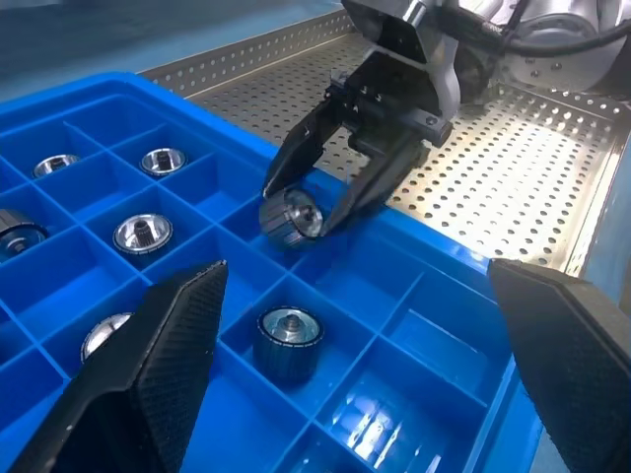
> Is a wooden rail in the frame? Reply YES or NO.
NO
> Locate a metal roller and estimate the distance from the camera (millimetres).
291,216, 217 millimeters
